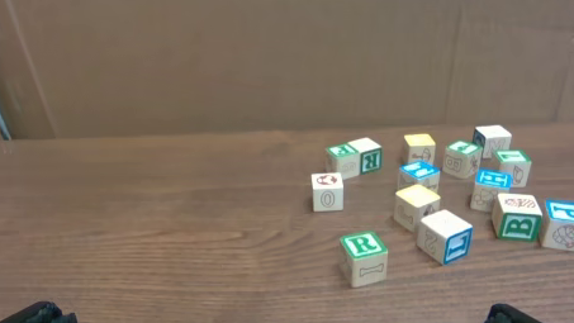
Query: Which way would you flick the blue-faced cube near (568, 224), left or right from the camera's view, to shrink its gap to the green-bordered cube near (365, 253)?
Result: left
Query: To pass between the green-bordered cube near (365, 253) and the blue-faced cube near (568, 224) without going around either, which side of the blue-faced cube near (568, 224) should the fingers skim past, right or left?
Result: left
